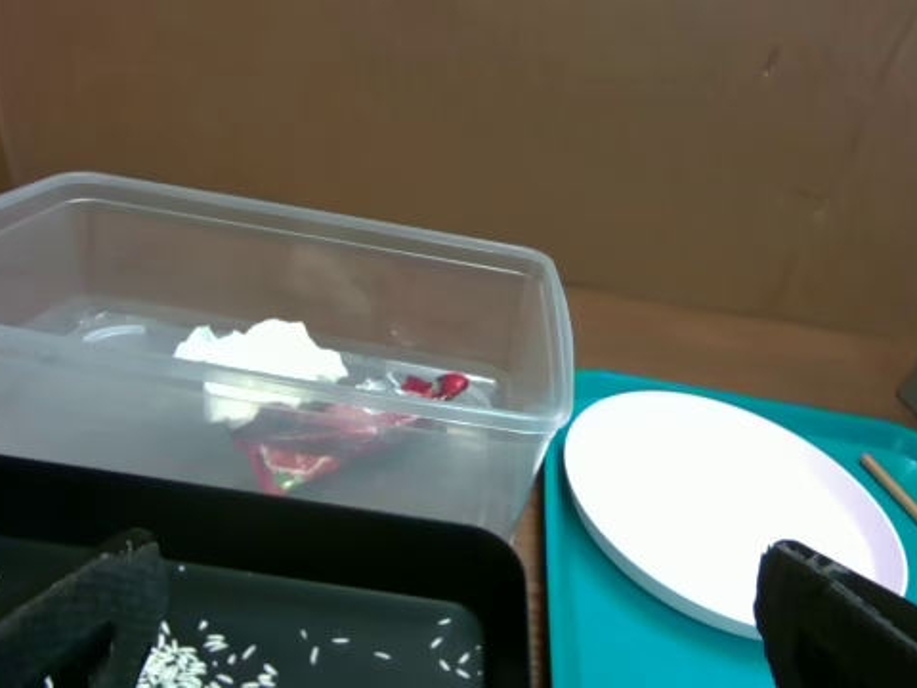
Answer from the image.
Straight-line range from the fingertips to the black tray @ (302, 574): 20.7 cm.
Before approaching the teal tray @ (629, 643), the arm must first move 7.5 cm to the right and 17.1 cm down.
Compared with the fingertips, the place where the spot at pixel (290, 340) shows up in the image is higher.
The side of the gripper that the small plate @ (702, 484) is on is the right.
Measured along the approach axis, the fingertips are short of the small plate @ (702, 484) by 23.0 cm.
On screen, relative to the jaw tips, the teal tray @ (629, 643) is lower.
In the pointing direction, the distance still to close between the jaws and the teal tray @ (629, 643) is 12.1 cm.
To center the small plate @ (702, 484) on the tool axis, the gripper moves 14.4 cm to the right and 16.9 cm down.
